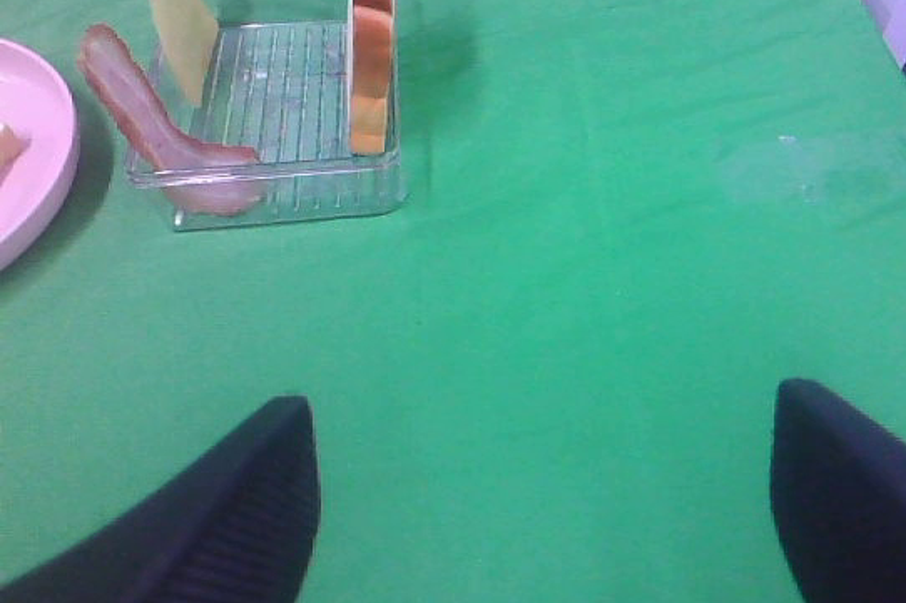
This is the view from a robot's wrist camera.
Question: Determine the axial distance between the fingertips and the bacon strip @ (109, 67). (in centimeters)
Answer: 30.5cm.

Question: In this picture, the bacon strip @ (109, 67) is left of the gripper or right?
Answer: Left.

